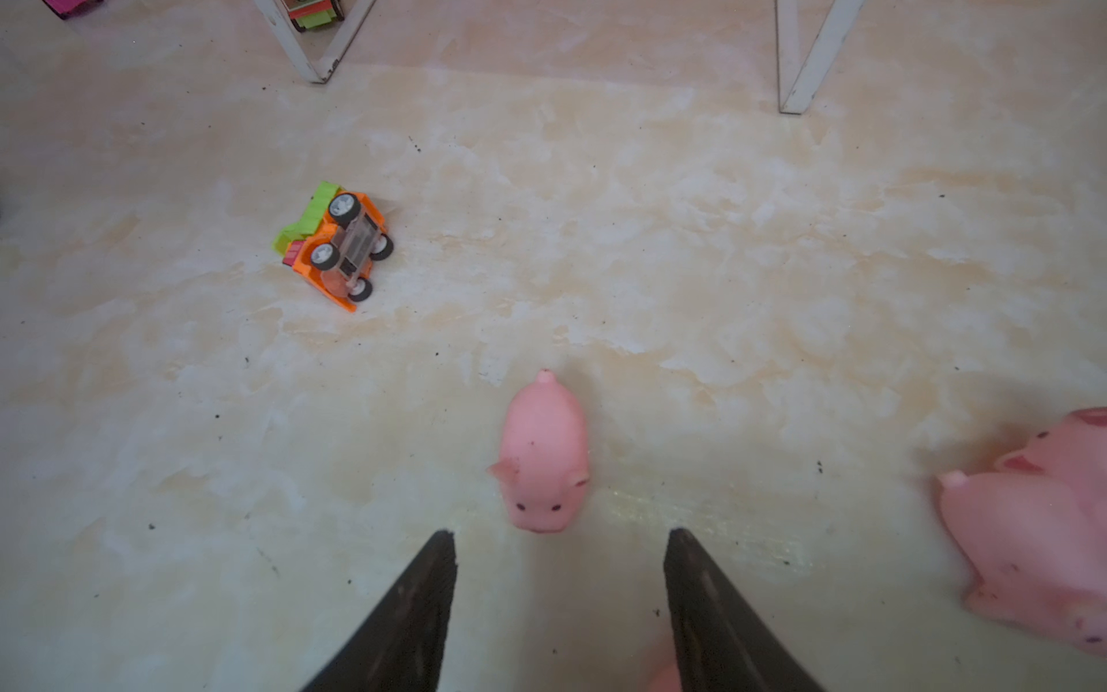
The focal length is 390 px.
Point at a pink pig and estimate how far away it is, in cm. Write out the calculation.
Location: (539, 469)
Edges: (501, 438), (588, 466)
Span in the image = sqrt((588 - 501)^2 + (466 - 438)^2) = 91 px
Physical span: about 3.1 cm
Depth = focal length * physical span / span in the image = 390 * 3.1 / 91 = 13.3 cm
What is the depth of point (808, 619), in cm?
12.5
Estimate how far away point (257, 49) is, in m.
0.261
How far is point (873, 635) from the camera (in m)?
0.122
